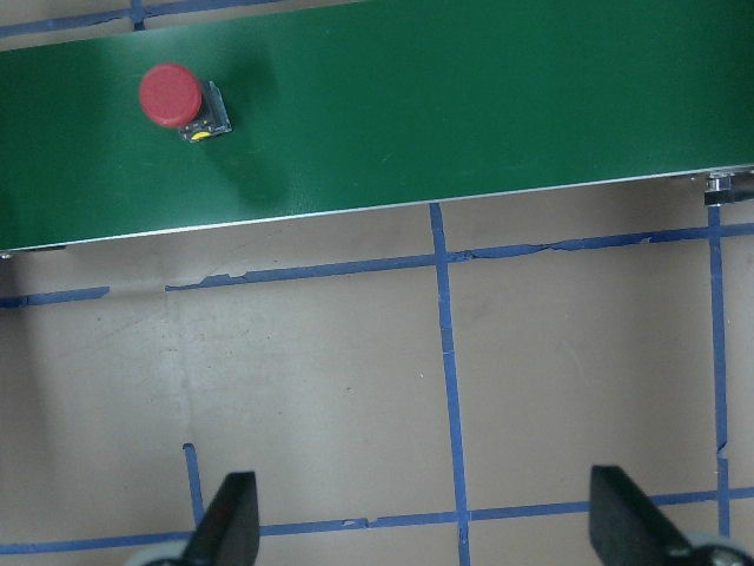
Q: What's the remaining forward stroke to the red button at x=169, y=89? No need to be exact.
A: approx. 22cm
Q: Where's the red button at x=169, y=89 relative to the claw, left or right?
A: left
